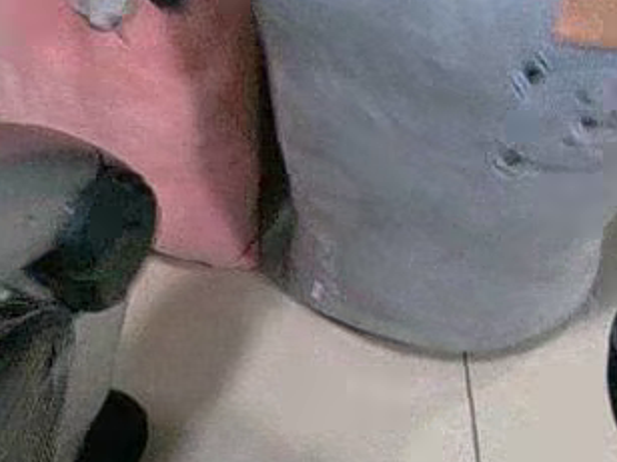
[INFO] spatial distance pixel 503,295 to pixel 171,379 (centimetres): 28.7
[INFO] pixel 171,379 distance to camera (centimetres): 68.9
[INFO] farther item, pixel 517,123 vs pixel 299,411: pixel 299,411
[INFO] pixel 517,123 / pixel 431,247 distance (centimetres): 13.5
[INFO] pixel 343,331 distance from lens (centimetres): 70.2
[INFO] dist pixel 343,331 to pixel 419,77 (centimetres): 32.6
